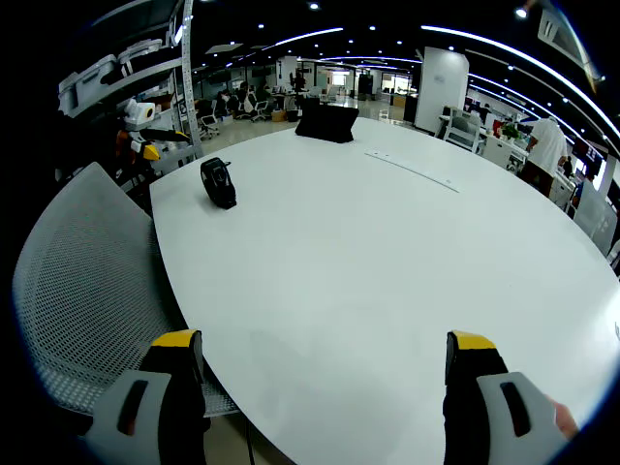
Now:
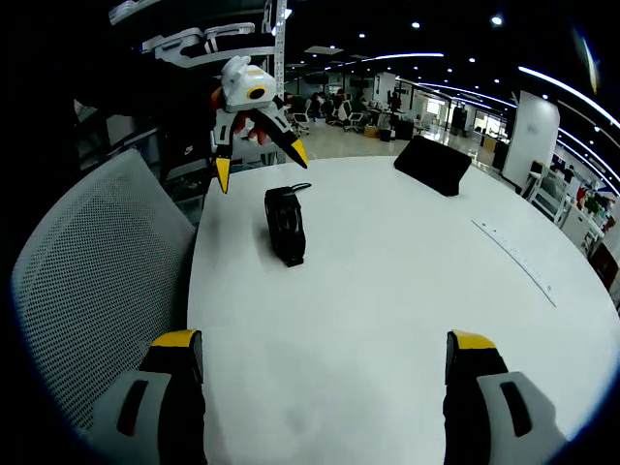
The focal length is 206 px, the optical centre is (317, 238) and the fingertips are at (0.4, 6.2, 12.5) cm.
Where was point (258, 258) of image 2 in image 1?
[203, 212]
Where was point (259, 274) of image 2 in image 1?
[204, 223]
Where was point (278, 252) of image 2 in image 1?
[217, 202]
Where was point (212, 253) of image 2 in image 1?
[168, 216]
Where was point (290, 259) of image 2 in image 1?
[227, 204]
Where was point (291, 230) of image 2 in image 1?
[223, 182]
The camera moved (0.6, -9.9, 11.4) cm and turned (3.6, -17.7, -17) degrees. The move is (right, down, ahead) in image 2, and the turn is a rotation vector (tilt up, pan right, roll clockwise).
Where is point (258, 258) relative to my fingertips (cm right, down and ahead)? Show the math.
Same point in image 1: (203, 212)
Lens distortion: too large to triangulate
Depth by eye ≈ 29.9 cm
Right of the camera ≈ -8.8 cm
Down from the camera ≈ 3.0 cm
From the fingertips = (right, down, depth) - fingertips = (-8.8, 3.0, 29.9) - (0.4, 6.2, 12.5) = (-9.2, -3.2, 17.4) cm
Between the fingers? no
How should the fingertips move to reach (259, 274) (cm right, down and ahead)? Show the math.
Same point in image 1: (204, 223)
Lens distortion: too large to triangulate
Depth by eye ≈ 27.4 cm
Right of the camera ≈ -8.0 cm
Down from the camera ≈ 5.0 cm
From the fingertips = (right, down, depth) - fingertips = (-8.0, 5.0, 27.4) - (0.4, 6.2, 12.5) = (-8.4, -1.2, 14.9) cm
Between the fingers? no
